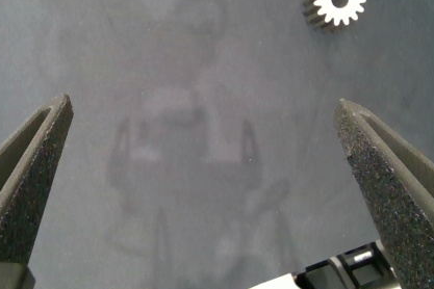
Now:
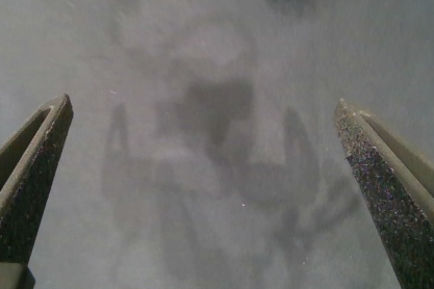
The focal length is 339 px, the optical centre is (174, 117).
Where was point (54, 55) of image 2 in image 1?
[159, 15]
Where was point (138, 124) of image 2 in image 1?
[199, 81]
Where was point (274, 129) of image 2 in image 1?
[287, 114]
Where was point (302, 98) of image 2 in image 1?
[311, 100]
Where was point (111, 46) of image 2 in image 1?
[200, 23]
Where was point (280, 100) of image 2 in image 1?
[297, 96]
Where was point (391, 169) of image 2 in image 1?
on the gripper
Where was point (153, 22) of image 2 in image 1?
[232, 17]
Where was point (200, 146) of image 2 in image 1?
[235, 109]
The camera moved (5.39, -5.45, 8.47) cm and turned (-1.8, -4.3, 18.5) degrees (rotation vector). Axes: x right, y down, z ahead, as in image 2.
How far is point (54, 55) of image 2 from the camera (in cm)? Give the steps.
In image 1: (159, 15)
Lens distortion: small
With the camera's turn undone = (159, 15) rotated by (1.8, 4.3, -18.5) degrees = (151, 10)
Disparity in x = 151 - 54 = 97 px
Pixels from centre = 151 - 174 = -23 px
Depth = (focal length · move right - pixels from centre · move ahead) / disparity = (339 · 5.39 - (-23) · 8.47) / 97 = (1827.21 - (-194.81)) / 97 = 2022.02 / 97 = 20.8 cm
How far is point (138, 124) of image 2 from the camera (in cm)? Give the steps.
In image 1: (199, 81)
Lens distortion: small
With the camera's turn undone = (199, 81) rotated by (1.8, 4.3, -18.5) degrees = (210, 60)
Disparity in x = 210 - 138 = 72 px
Pixels from centre = 210 - 174 = 36 px
Depth = (focal length · move right - pixels from centre · move ahead) / disparity = (339 · 5.39 - 36 · 8.47) / 72 = (1827.21 - 304.92) / 72 = 1522.29 / 72 = 21.1 cm
